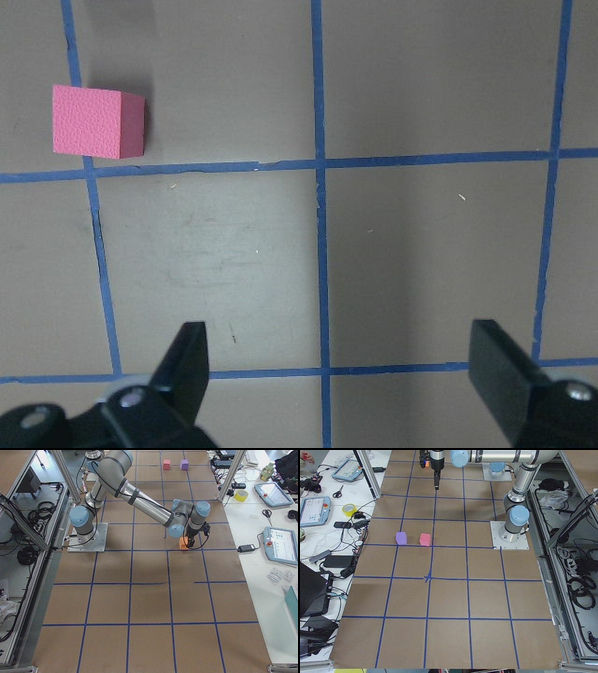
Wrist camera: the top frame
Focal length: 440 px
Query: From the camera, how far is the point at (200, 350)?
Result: about 13.4cm
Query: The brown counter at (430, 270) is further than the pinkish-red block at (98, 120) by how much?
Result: about 9.4cm
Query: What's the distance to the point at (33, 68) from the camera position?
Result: about 43.0cm
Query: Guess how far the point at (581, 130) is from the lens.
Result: about 44.3cm
